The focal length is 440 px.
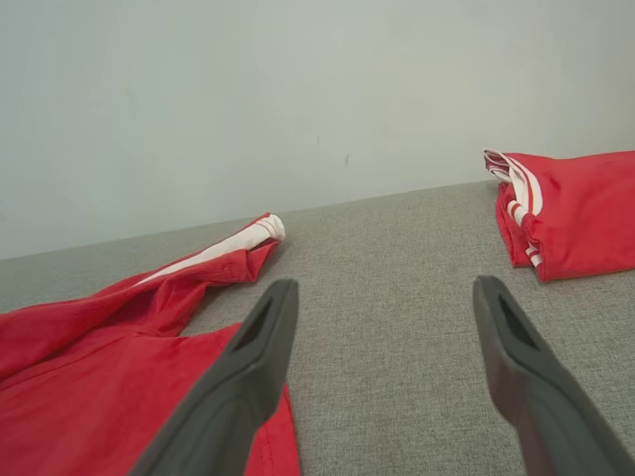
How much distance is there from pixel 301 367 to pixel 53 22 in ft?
1.80

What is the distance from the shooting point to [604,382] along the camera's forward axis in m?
0.19

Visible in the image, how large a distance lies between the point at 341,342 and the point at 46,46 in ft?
1.82

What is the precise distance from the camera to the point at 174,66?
1.877 ft

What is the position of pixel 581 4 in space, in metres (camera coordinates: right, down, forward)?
(0.291, -0.262, 0.449)

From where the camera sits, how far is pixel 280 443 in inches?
8.28

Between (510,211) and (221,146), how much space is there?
42.0cm

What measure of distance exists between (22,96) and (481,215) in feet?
1.97

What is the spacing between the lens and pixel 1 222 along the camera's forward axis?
73.2 centimetres

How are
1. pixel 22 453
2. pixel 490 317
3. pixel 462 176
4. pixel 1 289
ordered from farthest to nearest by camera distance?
pixel 462 176
pixel 1 289
pixel 22 453
pixel 490 317

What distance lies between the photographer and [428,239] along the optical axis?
0.33 meters

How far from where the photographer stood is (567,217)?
0.26 metres

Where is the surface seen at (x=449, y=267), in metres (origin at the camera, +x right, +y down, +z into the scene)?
(0.090, 0.020, 0.293)

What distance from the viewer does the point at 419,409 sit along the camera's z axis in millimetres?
208

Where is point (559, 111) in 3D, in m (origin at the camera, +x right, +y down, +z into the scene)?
(0.296, -0.157, 0.506)

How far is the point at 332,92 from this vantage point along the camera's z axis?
0.55 metres

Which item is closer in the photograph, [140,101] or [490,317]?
[490,317]

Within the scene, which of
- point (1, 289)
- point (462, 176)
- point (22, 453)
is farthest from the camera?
point (462, 176)

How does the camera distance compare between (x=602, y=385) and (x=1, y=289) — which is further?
(x=1, y=289)

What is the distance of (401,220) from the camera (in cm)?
37.7

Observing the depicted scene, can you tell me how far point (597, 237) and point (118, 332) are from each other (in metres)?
0.30

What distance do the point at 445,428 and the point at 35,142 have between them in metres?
0.67

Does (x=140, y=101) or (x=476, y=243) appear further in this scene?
(x=140, y=101)
